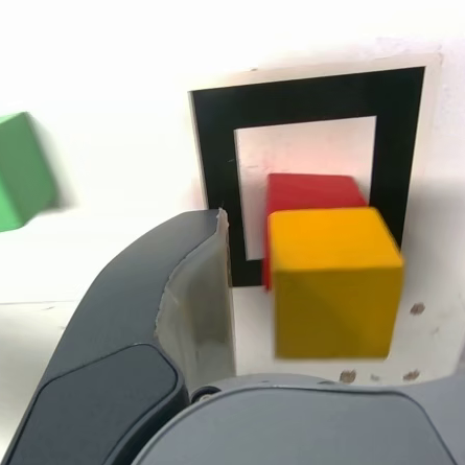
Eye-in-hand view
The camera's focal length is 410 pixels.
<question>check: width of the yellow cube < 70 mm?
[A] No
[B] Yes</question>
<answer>B</answer>
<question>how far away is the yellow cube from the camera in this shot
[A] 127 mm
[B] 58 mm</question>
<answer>A</answer>
